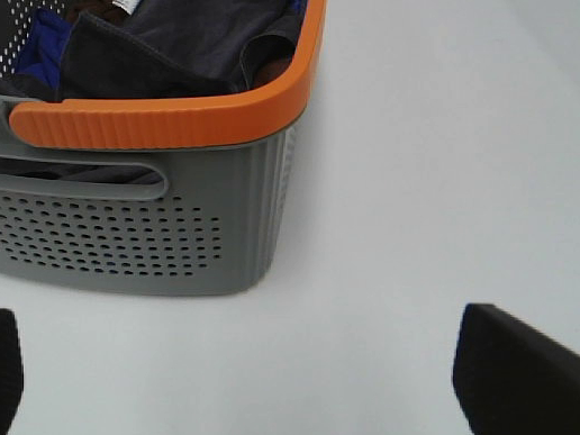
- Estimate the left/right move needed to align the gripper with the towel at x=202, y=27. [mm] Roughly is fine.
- 27 mm left.
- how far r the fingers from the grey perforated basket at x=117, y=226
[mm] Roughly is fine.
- Around 227 mm.
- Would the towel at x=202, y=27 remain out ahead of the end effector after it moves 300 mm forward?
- Yes.
